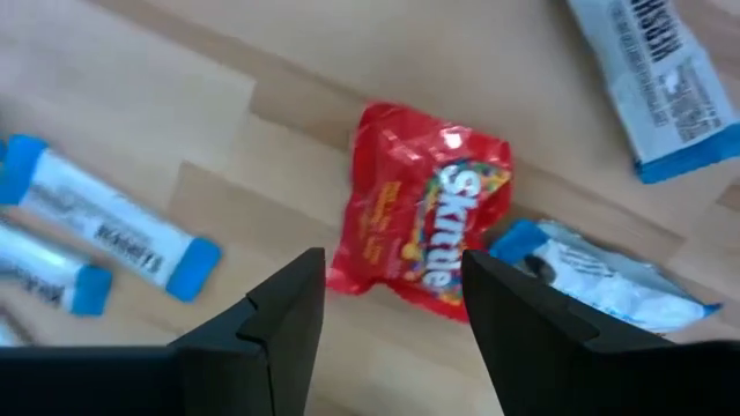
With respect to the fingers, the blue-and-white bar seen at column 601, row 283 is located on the right.
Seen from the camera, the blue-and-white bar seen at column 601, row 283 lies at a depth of 14.3 cm.
